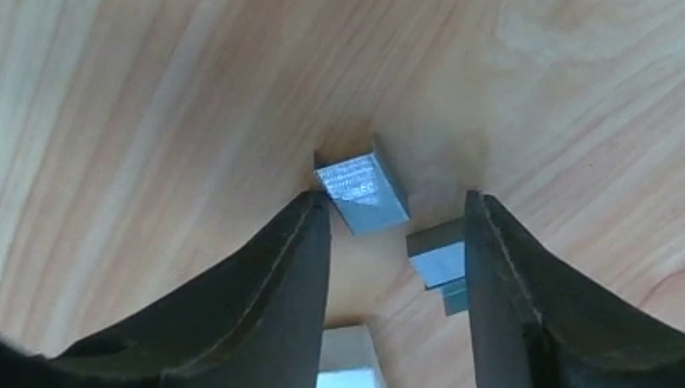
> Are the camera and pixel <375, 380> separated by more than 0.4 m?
No
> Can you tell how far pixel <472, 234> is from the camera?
0.123 m
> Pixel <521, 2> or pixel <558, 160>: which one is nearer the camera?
Pixel <521, 2>
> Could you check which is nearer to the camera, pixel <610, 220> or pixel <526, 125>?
Pixel <526, 125>
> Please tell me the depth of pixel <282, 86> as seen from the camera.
0.129 m
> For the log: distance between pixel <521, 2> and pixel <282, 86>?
0.044 m
